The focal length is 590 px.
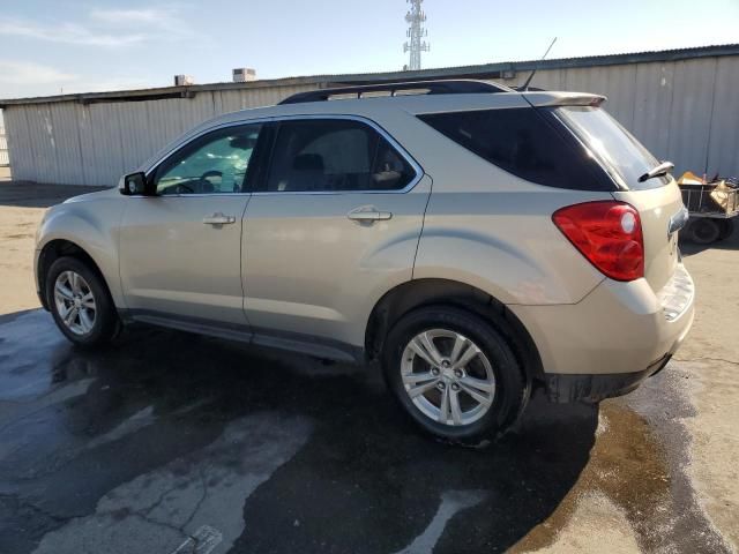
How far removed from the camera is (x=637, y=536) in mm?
2541

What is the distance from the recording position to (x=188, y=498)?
9.32 feet

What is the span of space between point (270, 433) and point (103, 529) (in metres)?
1.05

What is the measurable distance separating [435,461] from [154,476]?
145cm

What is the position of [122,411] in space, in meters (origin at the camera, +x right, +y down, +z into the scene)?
(-1.56, 0.85, 3.77)

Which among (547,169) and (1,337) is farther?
(1,337)

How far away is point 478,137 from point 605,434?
6.01 feet

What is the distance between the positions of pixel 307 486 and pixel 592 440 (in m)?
1.62

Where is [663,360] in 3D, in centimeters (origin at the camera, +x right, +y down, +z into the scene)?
(147, 42, 298)

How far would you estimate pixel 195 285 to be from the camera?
4.06m

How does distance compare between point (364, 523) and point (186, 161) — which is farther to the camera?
point (186, 161)

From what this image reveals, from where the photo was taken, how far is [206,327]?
4172mm

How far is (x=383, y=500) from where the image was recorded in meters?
2.80

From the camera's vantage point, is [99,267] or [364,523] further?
[99,267]

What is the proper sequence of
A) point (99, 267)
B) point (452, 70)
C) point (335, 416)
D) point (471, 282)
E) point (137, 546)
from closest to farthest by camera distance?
point (137, 546) → point (471, 282) → point (335, 416) → point (99, 267) → point (452, 70)

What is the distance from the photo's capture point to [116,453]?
3264mm

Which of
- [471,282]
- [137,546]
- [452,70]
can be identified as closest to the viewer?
[137,546]

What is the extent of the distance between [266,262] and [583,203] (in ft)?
6.21

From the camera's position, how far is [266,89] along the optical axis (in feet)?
53.4

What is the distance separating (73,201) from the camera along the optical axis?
4.72m

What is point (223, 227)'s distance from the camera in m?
3.83

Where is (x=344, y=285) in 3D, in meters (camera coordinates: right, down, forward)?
(-0.14, 0.05, 3.39)

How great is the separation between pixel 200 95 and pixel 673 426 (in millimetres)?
16903
